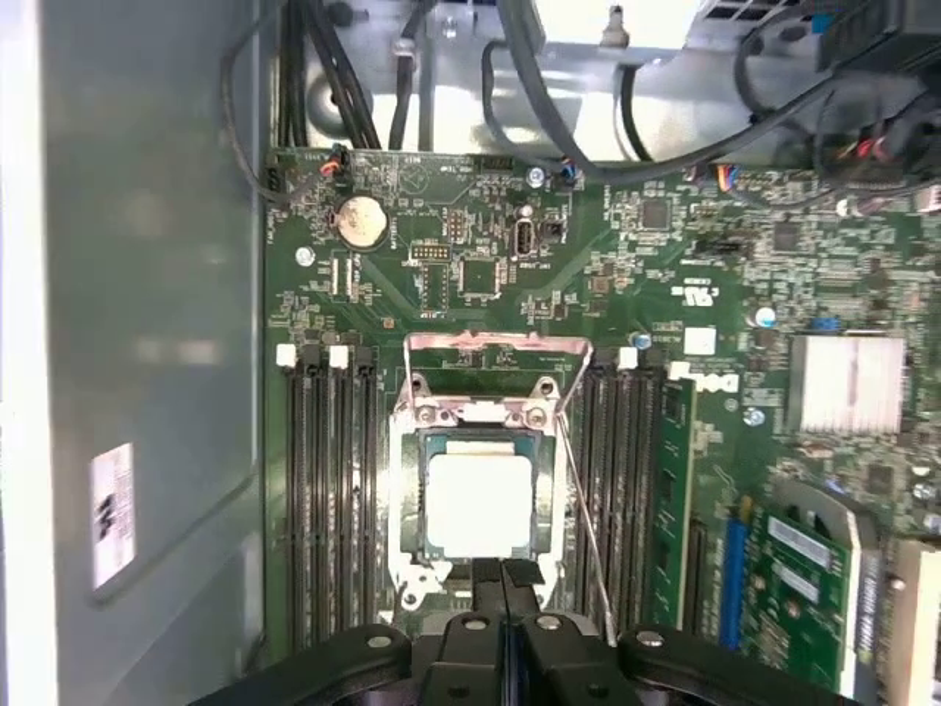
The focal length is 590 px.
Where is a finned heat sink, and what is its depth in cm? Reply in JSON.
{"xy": [849, 383], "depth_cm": 24.9}
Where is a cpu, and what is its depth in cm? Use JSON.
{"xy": [478, 502], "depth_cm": 24.6}
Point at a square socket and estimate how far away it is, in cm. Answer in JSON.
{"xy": [409, 487], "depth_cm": 25.0}
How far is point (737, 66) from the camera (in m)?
0.233
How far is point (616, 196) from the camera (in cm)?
24.7
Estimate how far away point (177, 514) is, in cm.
17.2
